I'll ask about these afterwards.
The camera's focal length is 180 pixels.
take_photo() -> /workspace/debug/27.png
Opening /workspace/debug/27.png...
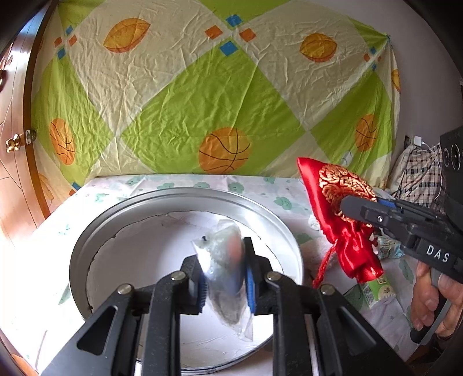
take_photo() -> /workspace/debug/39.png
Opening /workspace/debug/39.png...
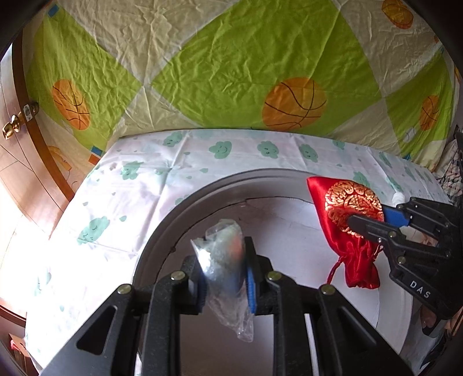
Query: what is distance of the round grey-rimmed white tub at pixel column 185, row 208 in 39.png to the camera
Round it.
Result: roughly 7 inches
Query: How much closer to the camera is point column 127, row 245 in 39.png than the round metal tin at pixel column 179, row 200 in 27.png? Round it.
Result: 4 inches
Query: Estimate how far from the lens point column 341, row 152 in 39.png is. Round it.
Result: roughly 14 inches
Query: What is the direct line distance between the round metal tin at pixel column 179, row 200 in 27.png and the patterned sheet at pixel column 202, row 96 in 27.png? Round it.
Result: roughly 11 inches
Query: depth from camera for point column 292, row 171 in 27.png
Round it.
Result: roughly 22 inches
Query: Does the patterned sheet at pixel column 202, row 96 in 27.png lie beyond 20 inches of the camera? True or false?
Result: false
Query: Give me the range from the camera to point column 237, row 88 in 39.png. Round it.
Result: roughly 12 inches
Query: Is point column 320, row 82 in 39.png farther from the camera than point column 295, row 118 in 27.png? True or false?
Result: false
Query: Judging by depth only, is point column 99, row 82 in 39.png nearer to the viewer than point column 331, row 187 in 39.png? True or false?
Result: false
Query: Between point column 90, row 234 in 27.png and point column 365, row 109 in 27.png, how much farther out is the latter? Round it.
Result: roughly 10 inches
